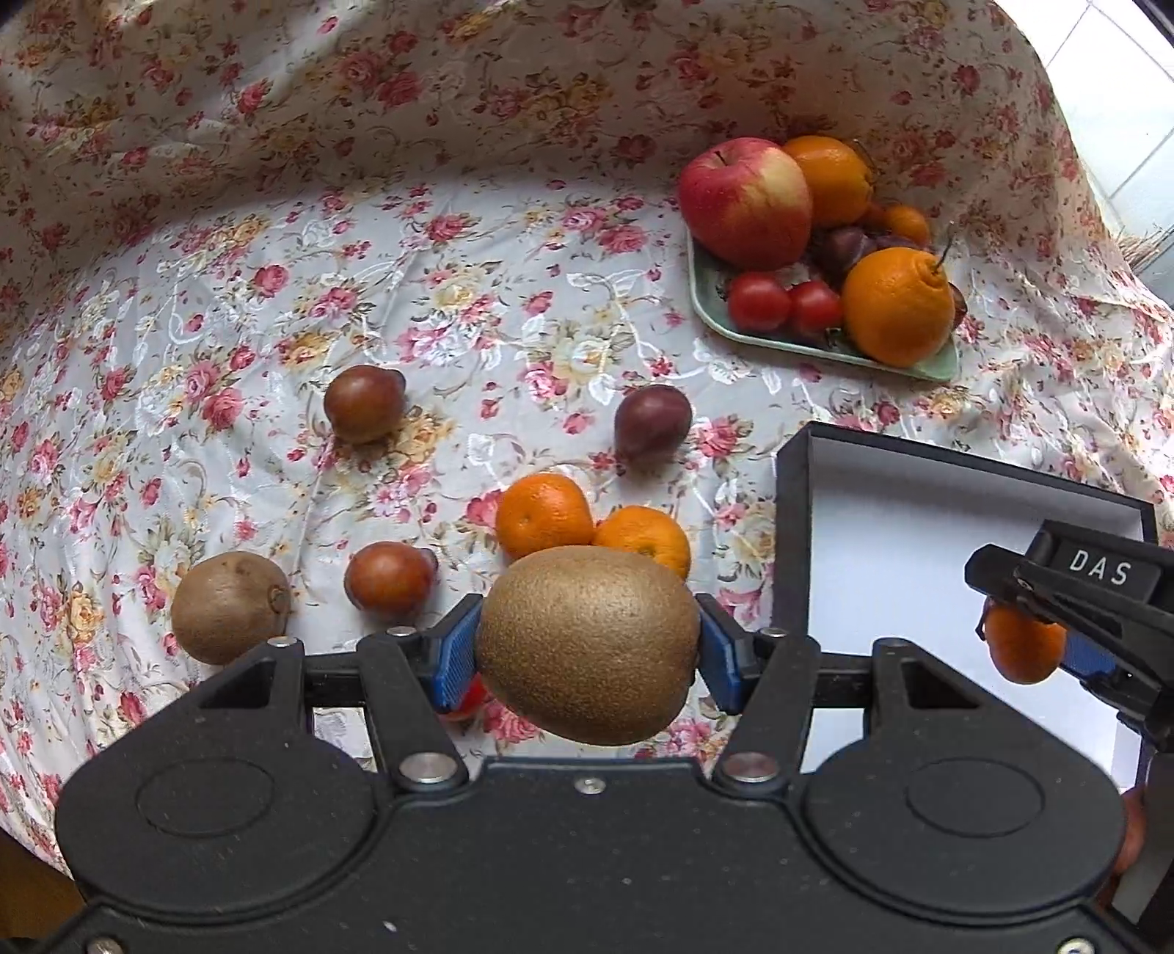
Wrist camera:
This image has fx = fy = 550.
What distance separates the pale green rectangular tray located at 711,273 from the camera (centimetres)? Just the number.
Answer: 28.8
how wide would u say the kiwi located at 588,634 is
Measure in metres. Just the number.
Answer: 0.050
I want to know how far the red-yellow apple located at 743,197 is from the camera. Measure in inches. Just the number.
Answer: 9.4
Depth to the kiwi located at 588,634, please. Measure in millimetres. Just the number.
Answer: 111
